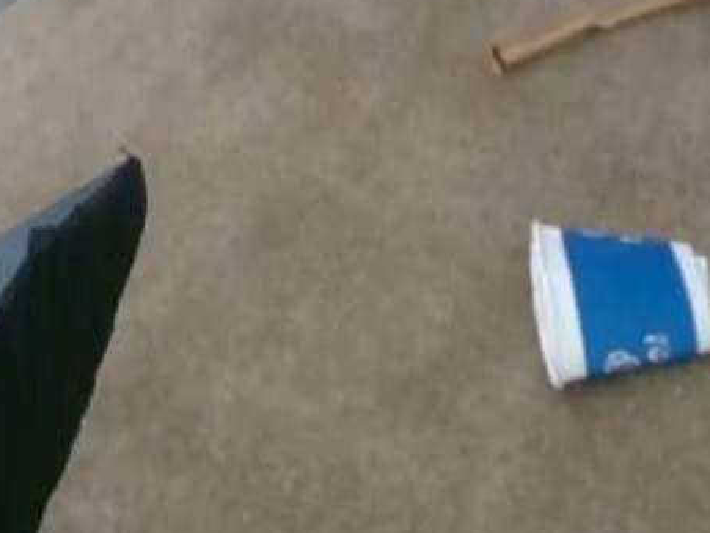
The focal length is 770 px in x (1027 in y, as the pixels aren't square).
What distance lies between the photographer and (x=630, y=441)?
0.468 m

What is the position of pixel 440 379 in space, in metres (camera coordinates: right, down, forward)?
(0.059, 0.056, 0.514)

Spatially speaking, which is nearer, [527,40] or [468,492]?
[468,492]

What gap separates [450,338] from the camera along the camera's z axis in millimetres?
532

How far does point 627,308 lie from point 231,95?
0.409 meters

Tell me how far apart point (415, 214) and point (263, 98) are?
20.1 centimetres

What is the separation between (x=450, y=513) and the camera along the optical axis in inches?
18.05

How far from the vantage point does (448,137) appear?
2.151 ft

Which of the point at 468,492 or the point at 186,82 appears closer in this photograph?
the point at 468,492

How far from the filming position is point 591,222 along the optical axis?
22.67 inches

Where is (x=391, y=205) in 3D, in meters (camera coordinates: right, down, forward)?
(0.031, -0.039, 0.615)

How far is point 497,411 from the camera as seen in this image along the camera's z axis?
494mm

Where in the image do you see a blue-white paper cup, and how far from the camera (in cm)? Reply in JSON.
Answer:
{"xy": [622, 301], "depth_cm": 49.9}

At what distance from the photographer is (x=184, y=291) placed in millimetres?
590

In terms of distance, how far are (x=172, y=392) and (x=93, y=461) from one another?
59 millimetres

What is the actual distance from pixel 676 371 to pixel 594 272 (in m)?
0.071

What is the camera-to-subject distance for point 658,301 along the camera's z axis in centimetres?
49.7

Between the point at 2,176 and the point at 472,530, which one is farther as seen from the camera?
the point at 2,176
